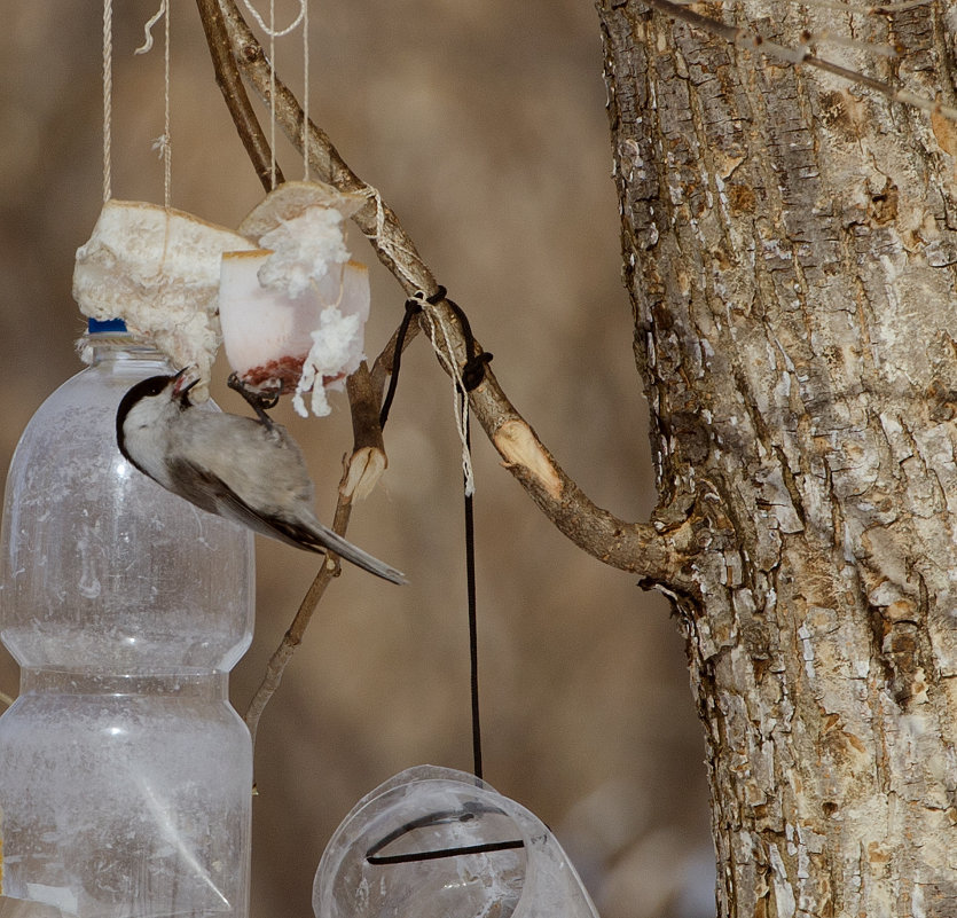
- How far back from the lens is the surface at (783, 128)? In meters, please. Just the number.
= 0.668
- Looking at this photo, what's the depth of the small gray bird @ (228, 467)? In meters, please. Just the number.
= 0.584
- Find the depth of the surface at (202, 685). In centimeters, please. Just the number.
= 82.8
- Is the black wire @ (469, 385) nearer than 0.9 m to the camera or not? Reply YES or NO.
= YES
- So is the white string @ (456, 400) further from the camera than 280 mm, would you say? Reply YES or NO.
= YES
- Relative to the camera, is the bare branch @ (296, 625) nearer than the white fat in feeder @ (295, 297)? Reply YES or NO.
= NO
